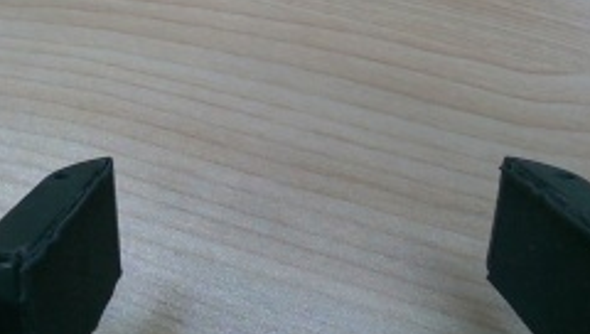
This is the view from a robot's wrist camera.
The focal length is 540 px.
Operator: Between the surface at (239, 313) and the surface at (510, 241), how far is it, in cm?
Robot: Around 5.5 cm.
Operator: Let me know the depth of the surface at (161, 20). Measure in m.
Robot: It's roughly 0.161 m from the lens.
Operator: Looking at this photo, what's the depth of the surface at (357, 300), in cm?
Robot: About 11.4 cm.
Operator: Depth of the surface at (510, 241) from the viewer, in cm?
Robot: Somewhere near 9.1 cm.
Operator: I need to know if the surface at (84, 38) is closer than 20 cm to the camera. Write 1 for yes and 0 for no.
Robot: 1
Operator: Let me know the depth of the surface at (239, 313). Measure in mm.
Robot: Estimated at 113 mm.
